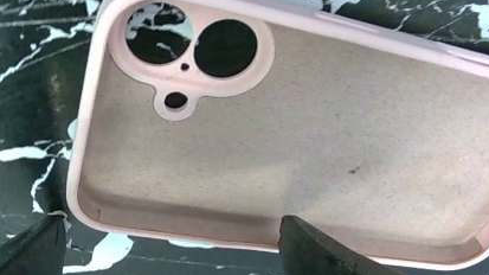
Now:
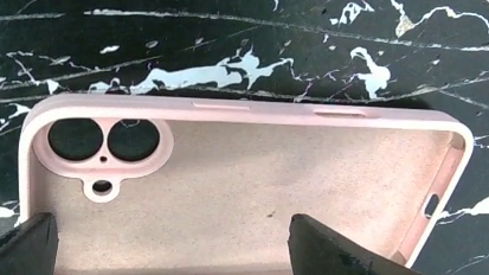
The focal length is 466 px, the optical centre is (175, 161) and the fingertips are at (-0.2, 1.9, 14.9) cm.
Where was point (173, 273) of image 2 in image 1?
[228, 218]
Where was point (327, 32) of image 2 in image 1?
out of view
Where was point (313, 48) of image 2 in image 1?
out of view
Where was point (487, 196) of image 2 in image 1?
out of view
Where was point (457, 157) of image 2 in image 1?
out of view
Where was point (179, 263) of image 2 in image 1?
[237, 209]
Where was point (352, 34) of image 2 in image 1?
out of view
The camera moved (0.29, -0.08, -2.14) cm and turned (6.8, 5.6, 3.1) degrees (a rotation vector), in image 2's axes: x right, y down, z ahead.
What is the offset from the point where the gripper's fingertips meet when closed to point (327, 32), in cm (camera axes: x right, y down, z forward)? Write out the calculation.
Match in image 1: out of view, so can't triangulate
Depth ≈ 14.2 cm
Right of the camera = (x - centre x) * depth / focal length = (327 - 175) * 14.2 / 466 = 4.6 cm
Down from the camera = (y - centre y) * depth / focal length = (32 - 161) * 14.2 / 466 = -3.9 cm
Offset = (right, down, depth) - fingertips = (4.6, -3.9, 14.2) - (-0.2, 1.9, 14.9) = (4.8, -5.8, -0.7) cm
Would the fingertips close on that exact spot? no
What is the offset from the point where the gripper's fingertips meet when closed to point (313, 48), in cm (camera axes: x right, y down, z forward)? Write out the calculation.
Match in image 1: out of view, so can't triangulate
Depth ≈ 14.3 cm
Right of the camera = (x - centre x) * depth / focal length = (313 - 175) * 14.3 / 466 = 4.2 cm
Down from the camera = (y - centre y) * depth / focal length = (48 - 161) * 14.3 / 466 = -3.5 cm
Offset = (right, down, depth) - fingertips = (4.2, -3.5, 14.3) - (-0.2, 1.9, 14.9) = (4.4, -5.4, -0.6) cm
Would the fingertips close on that exact spot? no
